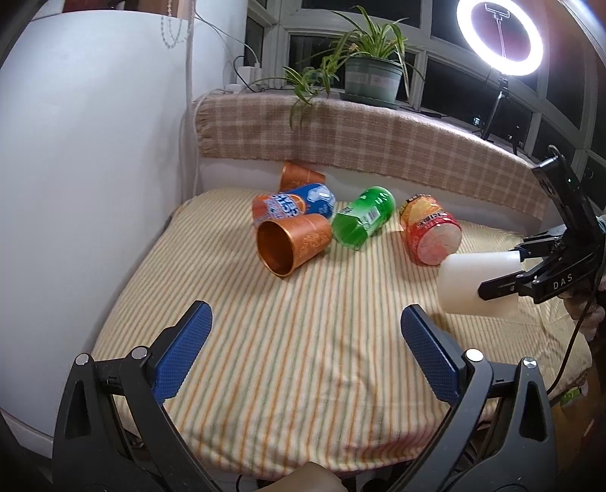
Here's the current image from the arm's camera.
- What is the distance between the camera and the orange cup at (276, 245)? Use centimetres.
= 31.6
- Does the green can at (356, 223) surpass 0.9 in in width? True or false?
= true
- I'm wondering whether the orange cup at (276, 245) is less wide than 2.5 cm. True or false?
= false
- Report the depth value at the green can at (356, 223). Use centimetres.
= 32.1
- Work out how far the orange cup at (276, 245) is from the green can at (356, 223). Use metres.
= 0.115
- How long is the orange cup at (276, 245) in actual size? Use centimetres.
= 10.0
